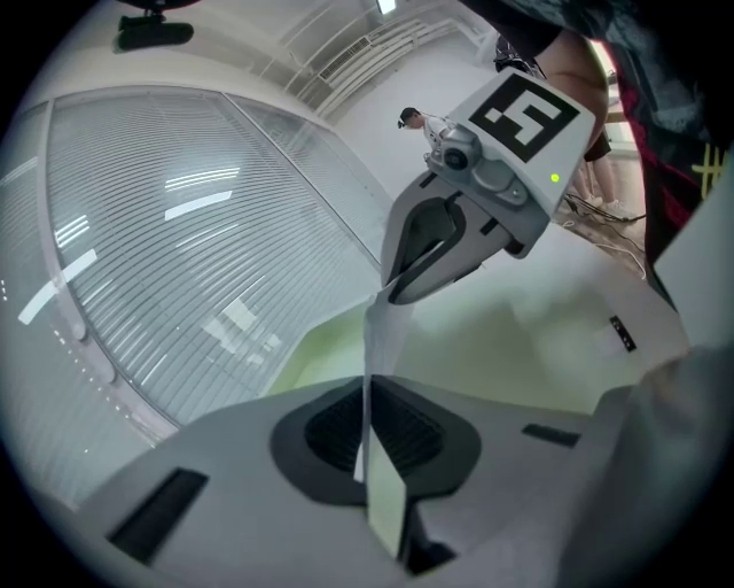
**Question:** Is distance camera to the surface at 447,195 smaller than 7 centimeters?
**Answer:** No

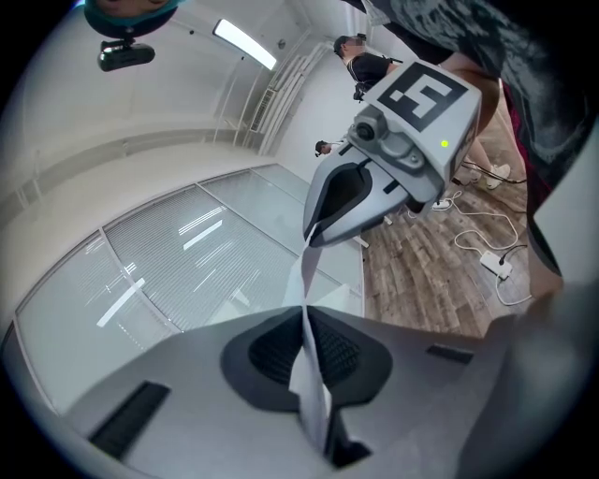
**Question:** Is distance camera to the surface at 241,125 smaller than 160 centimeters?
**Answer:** No

